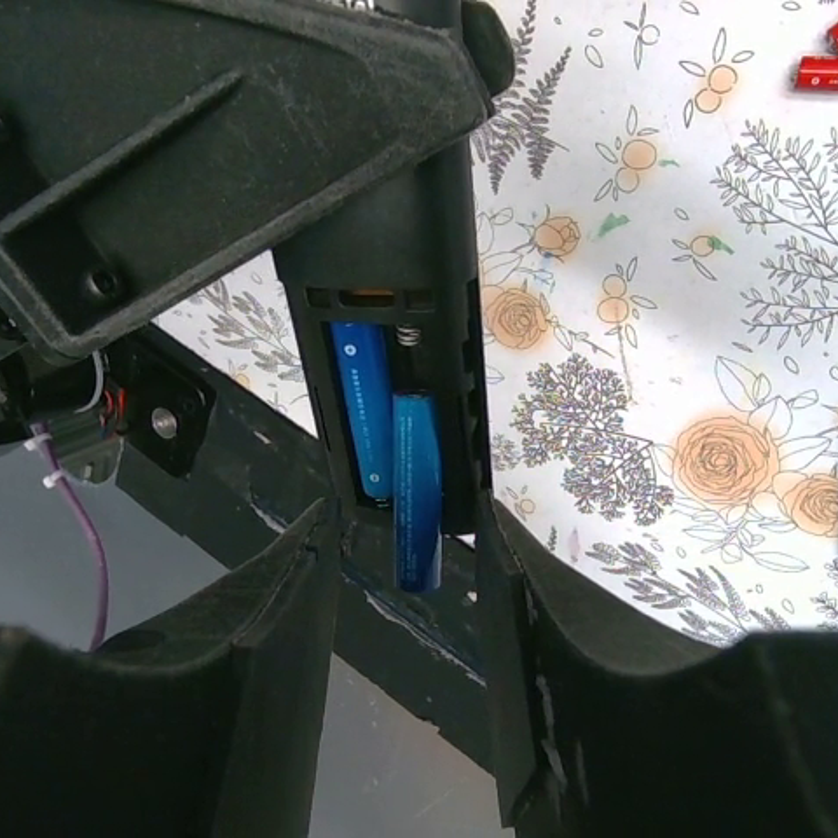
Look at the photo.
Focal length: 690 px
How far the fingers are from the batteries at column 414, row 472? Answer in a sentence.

Distance is 13 mm.

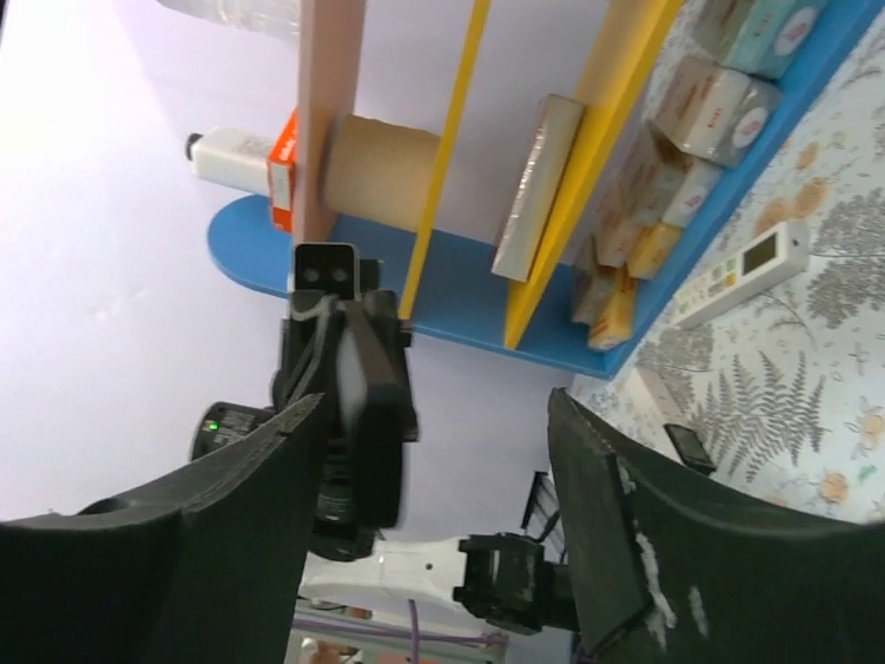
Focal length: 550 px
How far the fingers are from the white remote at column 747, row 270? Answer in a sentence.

Distance is 368 mm.

